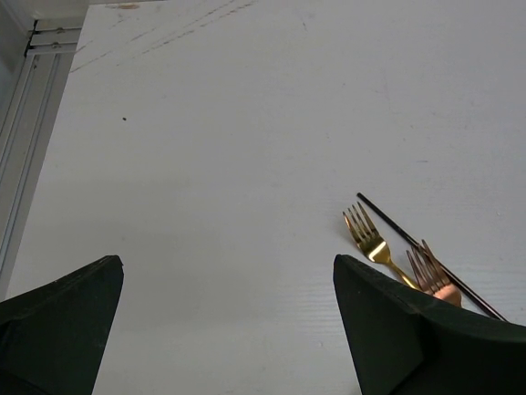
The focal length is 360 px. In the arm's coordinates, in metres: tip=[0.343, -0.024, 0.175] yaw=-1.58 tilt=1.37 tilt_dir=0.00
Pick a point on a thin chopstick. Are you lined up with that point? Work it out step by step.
Thin chopstick: pixel (391, 223)
Going straight down, the gripper lands at: (243, 335)
Offset right in the picture: about 0.138 m
Offset up in the picture: about 0.096 m
Picture right, in the arm's axes = (cos(yaw), sin(yaw)) = (cos(-1.58), sin(-1.58)) = (-0.009, -1.000)
Picture up, in the arm's axes = (-sin(yaw), cos(yaw)) = (1.000, -0.009)
Move = offset right * picture right + offset up * picture up = 0.138 * (-0.009, -1.000) + 0.096 * (1.000, -0.009) = (0.095, -0.139) m
New position = tip + move = (0.343, -0.024) + (0.095, -0.139) = (0.438, -0.163) m
Length of the move = sqrt(0.095^2 + (-0.139)^2) = 0.168 m
Lined up (within 0.02 m)? 0.168 >= 0.02, so no
